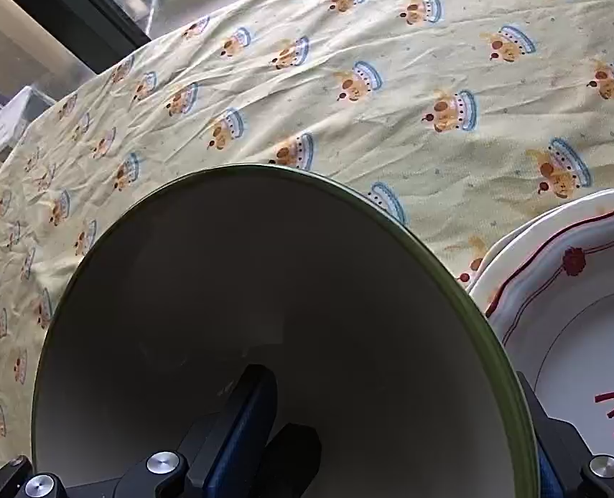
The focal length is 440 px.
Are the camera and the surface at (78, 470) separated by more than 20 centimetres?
No
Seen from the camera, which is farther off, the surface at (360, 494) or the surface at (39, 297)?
The surface at (39, 297)
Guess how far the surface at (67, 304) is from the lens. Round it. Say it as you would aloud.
Eleven centimetres
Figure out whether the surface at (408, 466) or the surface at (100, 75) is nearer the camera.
The surface at (408, 466)
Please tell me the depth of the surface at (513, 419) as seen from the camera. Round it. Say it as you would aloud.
Six centimetres
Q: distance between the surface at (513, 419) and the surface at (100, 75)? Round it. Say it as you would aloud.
Sixty-one centimetres
